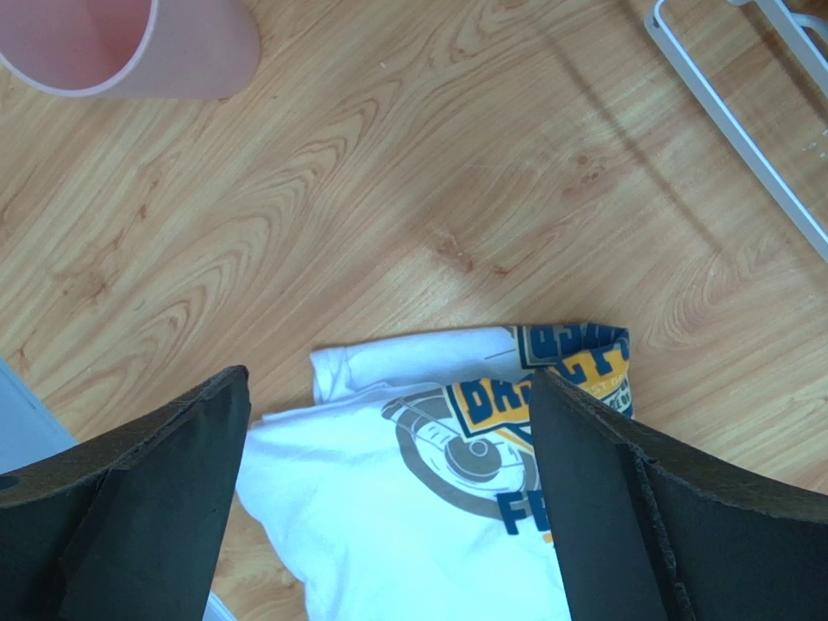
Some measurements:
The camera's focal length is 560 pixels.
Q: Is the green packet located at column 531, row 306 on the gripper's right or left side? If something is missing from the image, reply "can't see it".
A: can't see it
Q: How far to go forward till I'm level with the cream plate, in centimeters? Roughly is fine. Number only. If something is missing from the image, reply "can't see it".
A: can't see it
